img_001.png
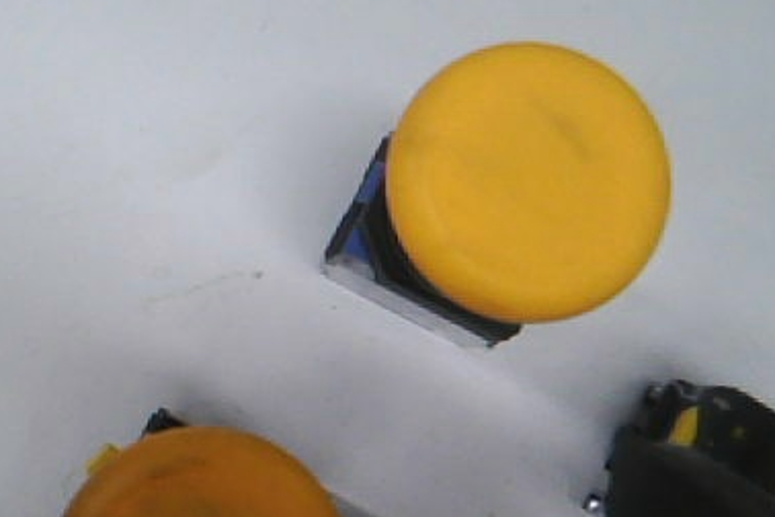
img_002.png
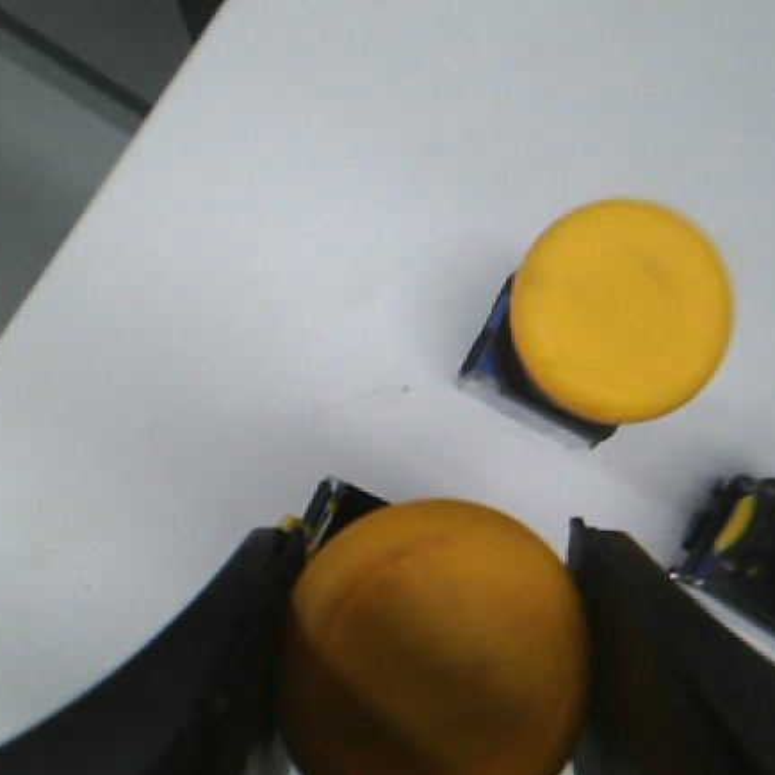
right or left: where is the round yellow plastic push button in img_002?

Right.

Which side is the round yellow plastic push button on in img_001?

Right.

